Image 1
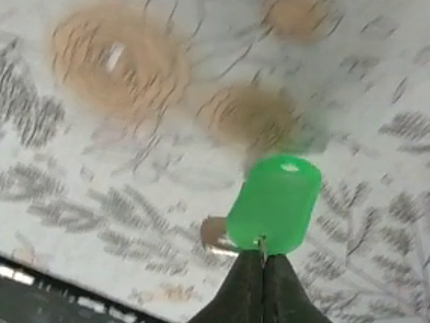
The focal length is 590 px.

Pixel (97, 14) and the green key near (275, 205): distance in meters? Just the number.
0.073
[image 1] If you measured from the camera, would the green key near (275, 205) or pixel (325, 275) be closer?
green key near (275, 205)
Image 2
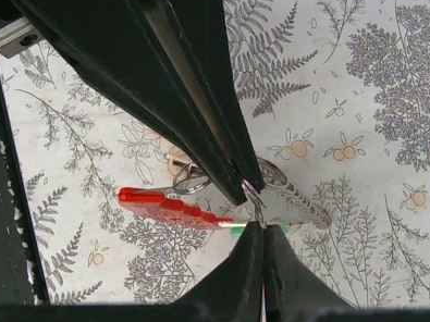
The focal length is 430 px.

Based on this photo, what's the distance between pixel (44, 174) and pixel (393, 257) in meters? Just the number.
0.253
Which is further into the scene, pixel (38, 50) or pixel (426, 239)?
pixel (38, 50)
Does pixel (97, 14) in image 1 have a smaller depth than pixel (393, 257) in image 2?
yes
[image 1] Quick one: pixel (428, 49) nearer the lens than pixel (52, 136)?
yes
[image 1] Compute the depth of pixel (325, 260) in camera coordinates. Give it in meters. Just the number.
0.226
